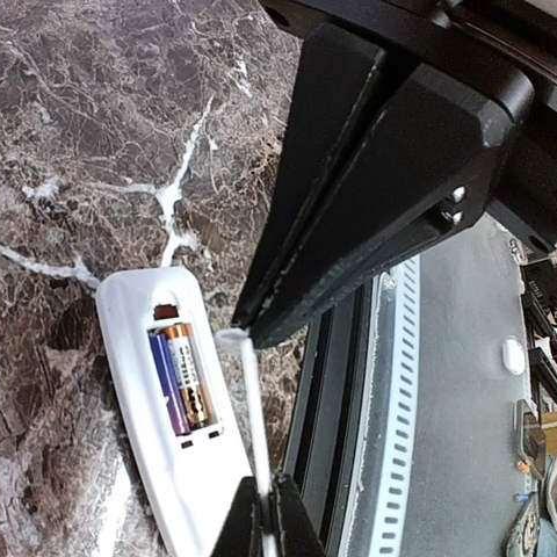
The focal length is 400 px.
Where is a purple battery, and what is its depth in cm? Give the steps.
Pixel: (158, 341)
Endpoints: (156, 334), (182, 434)
Size in pixels = √((182 - 156)² + (434 - 334)²) = 103 px
Real size ≈ 4.3 cm
Distance = focal length · real size / size in pixels = 400 · 4.3 / 103 = 16.7 cm
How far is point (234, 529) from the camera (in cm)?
6.7
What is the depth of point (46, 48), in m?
0.18
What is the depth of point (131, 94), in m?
0.22
